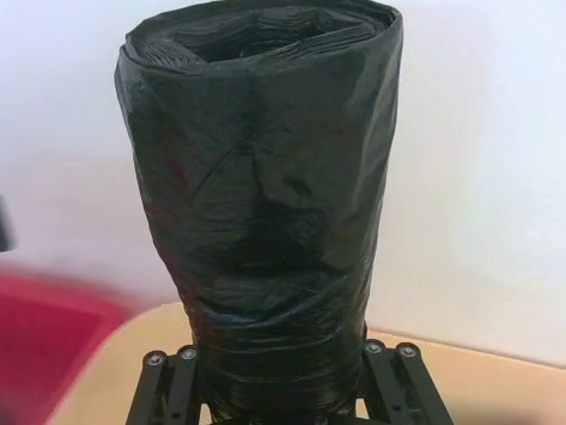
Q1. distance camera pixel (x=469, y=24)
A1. Approx. 15.9 cm

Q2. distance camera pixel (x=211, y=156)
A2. Approx. 7.6 cm

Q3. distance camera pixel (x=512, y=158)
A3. Approx. 18.4 cm

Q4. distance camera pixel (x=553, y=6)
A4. Approx. 14.9 cm

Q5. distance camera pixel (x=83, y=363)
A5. Approx. 24.9 cm

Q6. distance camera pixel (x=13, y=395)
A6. Approx. 30.2 cm

